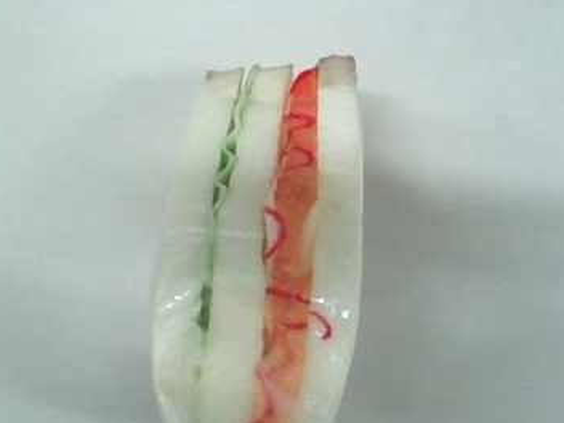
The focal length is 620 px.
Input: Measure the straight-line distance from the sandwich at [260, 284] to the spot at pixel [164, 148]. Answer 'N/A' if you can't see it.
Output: Approx. 130 millimeters
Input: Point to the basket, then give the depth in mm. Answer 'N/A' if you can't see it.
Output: N/A
